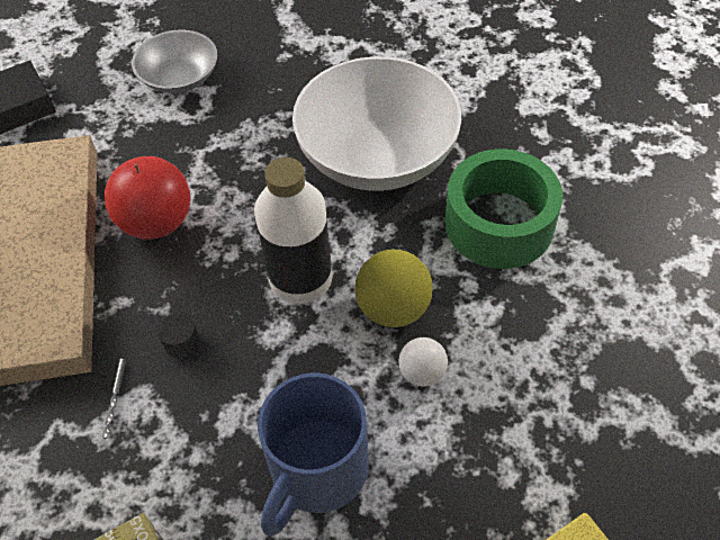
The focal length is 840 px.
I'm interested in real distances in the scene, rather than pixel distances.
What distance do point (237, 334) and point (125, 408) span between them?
11.1 centimetres

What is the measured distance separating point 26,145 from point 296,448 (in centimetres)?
41.7

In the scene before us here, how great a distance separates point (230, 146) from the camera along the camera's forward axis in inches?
33.79

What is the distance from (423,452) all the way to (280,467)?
135mm

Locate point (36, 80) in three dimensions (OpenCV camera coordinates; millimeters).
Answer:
(-339, -199, 885)

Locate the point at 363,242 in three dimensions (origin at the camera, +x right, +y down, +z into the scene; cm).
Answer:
(0.4, -2.6, 78.4)

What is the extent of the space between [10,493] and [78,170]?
0.310 metres

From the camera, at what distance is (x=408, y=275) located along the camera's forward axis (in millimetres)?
686

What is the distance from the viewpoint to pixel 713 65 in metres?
0.904

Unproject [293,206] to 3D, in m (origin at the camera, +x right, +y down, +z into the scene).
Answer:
(-0.052, -0.049, 0.656)

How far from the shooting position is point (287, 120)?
877 mm

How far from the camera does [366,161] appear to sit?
83.6 cm

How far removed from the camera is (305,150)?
0.779 metres

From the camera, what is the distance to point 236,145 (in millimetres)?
859

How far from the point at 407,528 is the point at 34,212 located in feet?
1.460

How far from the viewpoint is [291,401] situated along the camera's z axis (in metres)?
0.638

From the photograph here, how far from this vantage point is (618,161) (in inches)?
32.74
